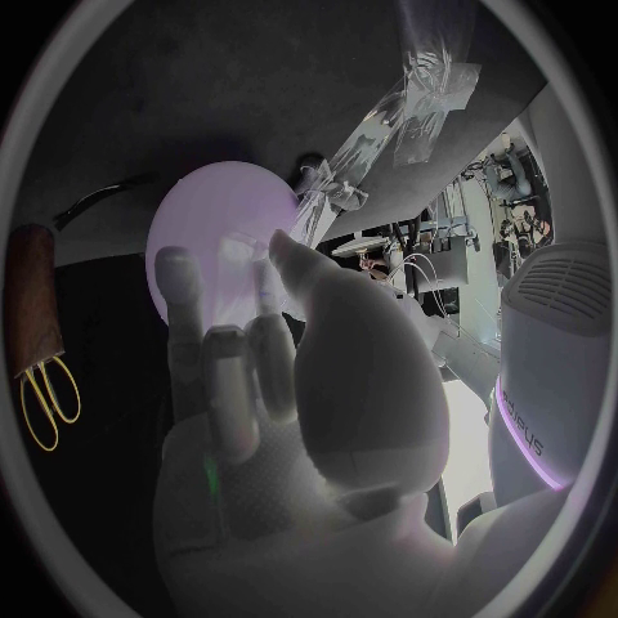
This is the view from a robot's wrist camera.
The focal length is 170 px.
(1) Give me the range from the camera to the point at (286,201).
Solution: 0.133 metres
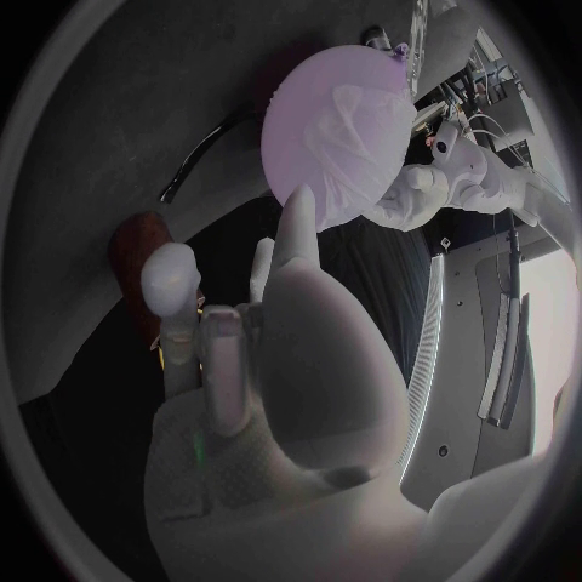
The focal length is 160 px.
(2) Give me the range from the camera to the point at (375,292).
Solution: 1.150 metres
